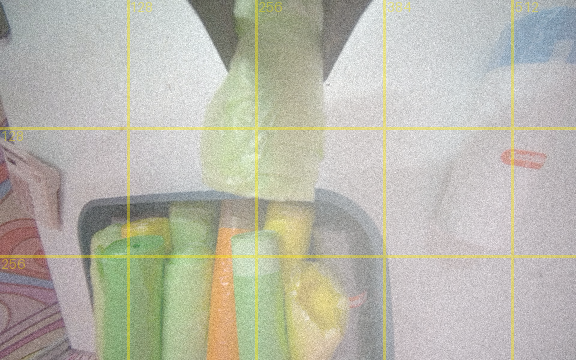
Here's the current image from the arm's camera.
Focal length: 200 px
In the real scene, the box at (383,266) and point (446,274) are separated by 104 millimeters, point to point.
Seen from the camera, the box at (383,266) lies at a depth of 139 millimeters.
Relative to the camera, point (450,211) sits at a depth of 152 millimeters.
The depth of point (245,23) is 71 millimeters.
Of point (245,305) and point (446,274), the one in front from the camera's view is point (245,305).
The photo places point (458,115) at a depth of 173 millimeters.
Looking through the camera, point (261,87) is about 66 millimeters away.
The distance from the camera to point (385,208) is 200 millimeters.
